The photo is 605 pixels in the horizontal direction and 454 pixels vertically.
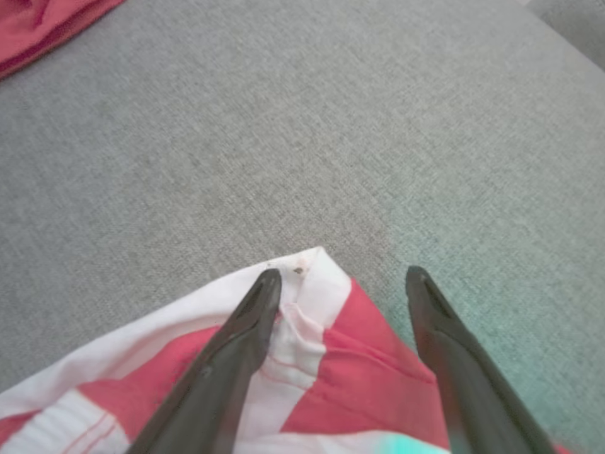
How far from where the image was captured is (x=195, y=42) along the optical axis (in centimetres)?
15.5

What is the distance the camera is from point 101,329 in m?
0.110

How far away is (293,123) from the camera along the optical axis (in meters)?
0.137

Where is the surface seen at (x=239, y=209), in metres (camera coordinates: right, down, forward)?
(-0.023, -0.007, 0.123)

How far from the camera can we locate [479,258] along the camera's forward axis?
0.370 feet

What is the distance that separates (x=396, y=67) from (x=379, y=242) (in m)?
0.091

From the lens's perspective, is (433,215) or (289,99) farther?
(289,99)

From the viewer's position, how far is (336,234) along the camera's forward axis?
0.117 meters

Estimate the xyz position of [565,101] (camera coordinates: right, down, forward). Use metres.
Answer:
(0.137, -0.066, 0.150)

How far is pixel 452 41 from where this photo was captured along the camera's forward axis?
162 millimetres

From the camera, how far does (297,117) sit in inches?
5.43

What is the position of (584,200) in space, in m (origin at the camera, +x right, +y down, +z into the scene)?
(0.125, -0.012, 0.124)

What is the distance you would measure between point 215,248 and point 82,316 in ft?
0.165

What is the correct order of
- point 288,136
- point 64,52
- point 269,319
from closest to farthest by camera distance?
point 269,319, point 288,136, point 64,52

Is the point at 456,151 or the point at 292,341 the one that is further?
the point at 456,151

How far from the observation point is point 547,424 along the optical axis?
90 millimetres

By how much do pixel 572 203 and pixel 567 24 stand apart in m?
0.271

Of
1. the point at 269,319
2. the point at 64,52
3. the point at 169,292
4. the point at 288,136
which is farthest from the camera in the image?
the point at 64,52

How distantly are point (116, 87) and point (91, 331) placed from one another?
103mm

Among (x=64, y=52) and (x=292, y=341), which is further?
(x=64, y=52)

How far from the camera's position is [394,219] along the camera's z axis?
0.391 feet

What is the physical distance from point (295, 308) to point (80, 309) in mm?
76

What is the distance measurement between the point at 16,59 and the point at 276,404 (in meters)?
0.182
